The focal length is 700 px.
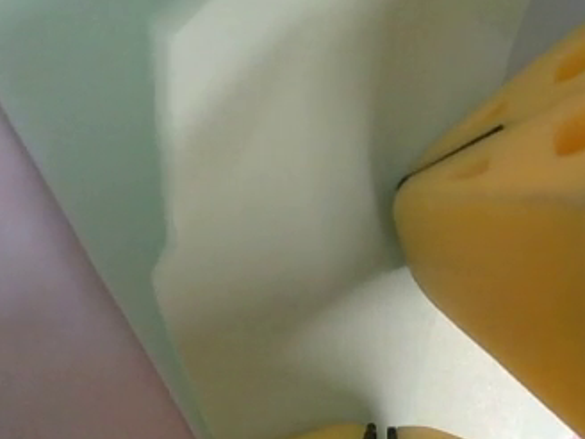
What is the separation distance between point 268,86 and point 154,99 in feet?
0.045

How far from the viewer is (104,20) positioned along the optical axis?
7.5 centimetres

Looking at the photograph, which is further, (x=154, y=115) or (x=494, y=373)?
(x=494, y=373)

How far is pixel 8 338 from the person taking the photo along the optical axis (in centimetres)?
7.4

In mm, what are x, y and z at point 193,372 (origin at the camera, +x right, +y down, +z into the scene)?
(-11, 18, 84)

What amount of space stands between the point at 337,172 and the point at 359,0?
22 millimetres

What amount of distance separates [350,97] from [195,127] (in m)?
0.021

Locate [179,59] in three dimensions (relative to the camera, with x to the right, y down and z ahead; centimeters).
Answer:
(-1.2, -1.8, 7.9)

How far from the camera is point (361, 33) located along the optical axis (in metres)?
0.089

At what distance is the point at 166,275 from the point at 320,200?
0.021 metres

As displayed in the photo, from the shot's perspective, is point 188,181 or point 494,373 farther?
point 494,373

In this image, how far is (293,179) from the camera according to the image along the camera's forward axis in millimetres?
87

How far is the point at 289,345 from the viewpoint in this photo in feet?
0.291

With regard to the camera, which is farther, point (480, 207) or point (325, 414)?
point (325, 414)

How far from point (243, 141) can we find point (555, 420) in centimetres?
7.1

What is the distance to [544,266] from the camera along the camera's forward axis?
0.061m

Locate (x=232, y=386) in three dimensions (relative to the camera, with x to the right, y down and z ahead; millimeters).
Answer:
(-7, 20, 86)

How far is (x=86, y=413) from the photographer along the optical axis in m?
0.079

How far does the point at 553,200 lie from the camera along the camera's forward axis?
5.7 centimetres

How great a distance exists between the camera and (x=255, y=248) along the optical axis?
8.5 centimetres

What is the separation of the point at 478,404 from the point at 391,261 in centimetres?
2.9
